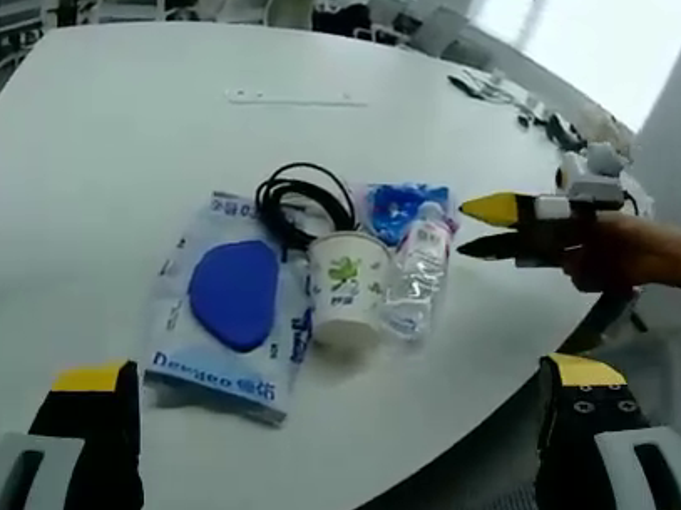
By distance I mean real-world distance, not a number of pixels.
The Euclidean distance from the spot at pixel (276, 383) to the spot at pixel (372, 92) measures 704 millimetres.
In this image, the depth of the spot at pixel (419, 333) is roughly 332 millimetres.
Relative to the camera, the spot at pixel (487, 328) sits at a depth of 364 millimetres.
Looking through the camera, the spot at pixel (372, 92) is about 759 millimetres away.
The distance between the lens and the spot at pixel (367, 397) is 272 millimetres.
